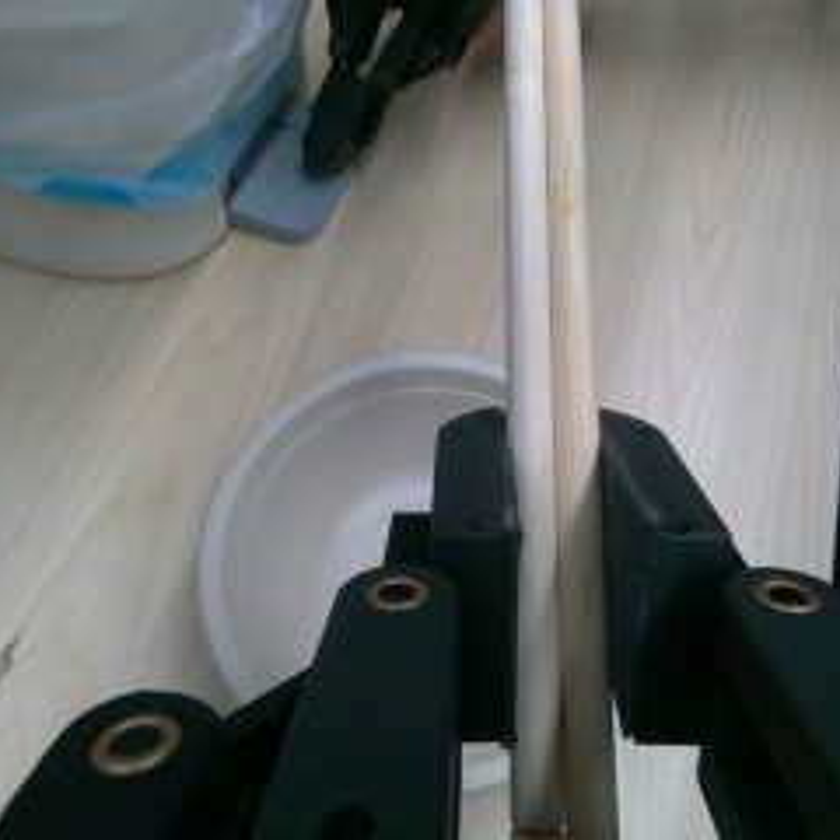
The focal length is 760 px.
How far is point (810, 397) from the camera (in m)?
0.310
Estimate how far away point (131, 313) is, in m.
0.303
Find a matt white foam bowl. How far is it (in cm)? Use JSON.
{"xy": [334, 463], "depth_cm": 25.6}
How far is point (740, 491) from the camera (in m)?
0.290
